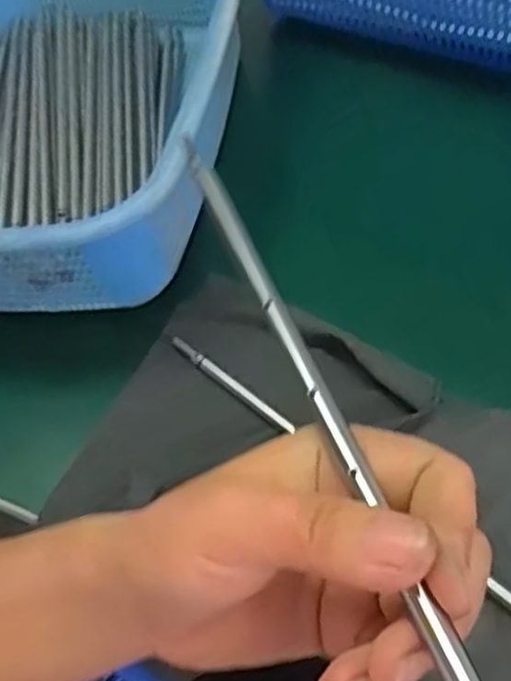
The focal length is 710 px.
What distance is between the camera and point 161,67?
0.589 m

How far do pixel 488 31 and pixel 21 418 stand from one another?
1.327ft

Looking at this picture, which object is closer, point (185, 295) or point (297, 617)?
point (297, 617)

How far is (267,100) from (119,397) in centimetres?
28.7

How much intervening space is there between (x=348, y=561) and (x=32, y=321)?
1.129 ft

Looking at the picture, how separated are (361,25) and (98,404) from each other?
37.1cm

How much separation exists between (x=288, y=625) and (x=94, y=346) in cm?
26.5

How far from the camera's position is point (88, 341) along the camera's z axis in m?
0.445

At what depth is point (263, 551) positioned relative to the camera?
6.66 inches

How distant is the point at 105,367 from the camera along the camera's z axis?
1.408ft

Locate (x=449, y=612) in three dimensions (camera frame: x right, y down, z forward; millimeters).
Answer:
(45, 63, 154)

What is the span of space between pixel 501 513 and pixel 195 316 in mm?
215

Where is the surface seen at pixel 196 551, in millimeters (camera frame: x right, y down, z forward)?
(-14, 54, 177)

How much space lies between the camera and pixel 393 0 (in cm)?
55.4

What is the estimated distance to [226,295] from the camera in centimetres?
44.0

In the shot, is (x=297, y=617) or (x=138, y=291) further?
(x=138, y=291)

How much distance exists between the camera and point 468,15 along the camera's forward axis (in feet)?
1.677

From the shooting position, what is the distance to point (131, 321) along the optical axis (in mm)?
451

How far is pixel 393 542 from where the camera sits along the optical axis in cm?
15.7

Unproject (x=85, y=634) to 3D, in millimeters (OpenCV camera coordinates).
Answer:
(-54, 96, 230)
